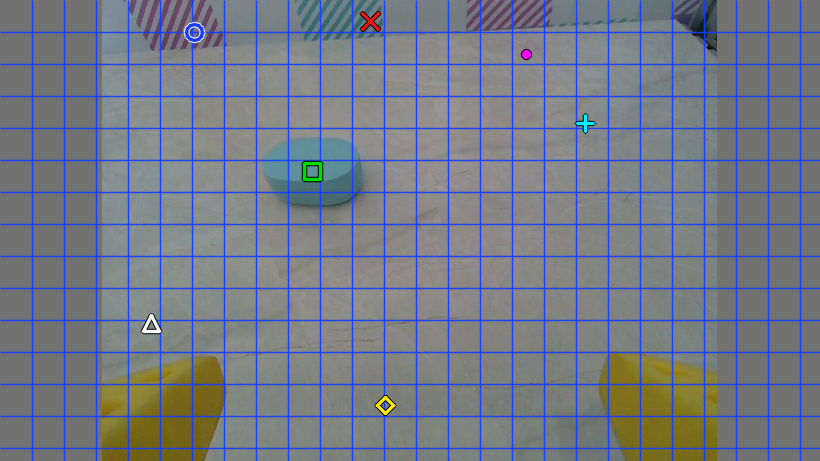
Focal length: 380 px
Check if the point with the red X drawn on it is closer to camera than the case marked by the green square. no
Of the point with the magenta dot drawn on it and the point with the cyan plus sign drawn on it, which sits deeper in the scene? I'd go with the point with the magenta dot drawn on it.
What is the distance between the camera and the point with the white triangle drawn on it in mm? 187 mm from the camera.
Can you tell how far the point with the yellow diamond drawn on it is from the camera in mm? Estimated at 155 mm.
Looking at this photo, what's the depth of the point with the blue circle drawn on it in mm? Maybe 406 mm.
